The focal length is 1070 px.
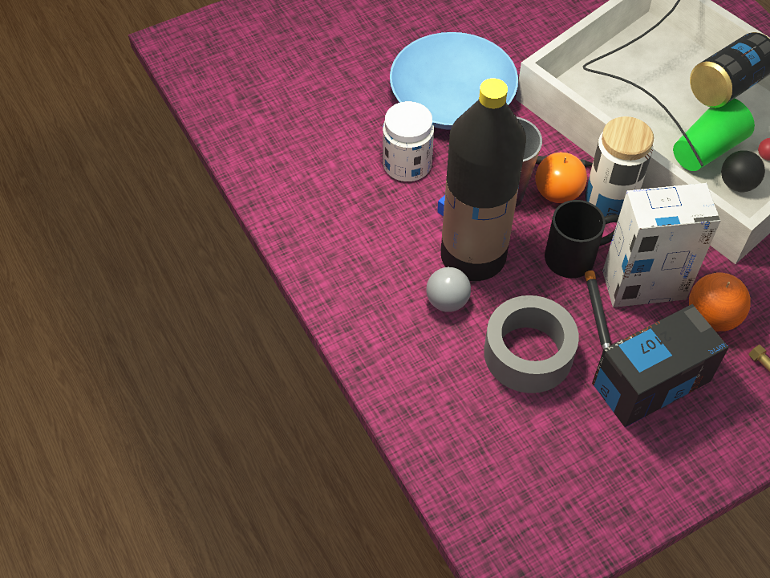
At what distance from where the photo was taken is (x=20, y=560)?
2.100m

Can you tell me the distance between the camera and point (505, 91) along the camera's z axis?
115.8 cm

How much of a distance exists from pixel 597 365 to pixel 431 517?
269 millimetres

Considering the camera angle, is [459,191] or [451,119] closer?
[459,191]

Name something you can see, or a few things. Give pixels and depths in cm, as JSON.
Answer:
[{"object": "can", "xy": [731, 70], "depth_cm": 142.7}]

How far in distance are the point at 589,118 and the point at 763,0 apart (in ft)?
5.893

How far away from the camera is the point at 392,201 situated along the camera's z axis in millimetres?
1468

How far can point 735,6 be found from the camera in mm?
1683

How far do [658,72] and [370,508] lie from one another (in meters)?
1.046

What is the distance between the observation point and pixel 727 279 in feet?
4.324

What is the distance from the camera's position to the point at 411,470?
4.103ft

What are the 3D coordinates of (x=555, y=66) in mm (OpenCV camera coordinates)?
(249, -326, 1564)

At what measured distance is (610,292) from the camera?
1.376 m

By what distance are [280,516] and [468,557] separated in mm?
1018

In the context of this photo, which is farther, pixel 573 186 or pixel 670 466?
pixel 573 186

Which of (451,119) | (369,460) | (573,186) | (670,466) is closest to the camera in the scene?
(670,466)

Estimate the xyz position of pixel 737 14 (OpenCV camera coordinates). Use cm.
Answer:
(55.2, -43.0, 167.4)

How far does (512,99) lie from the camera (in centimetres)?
157.4
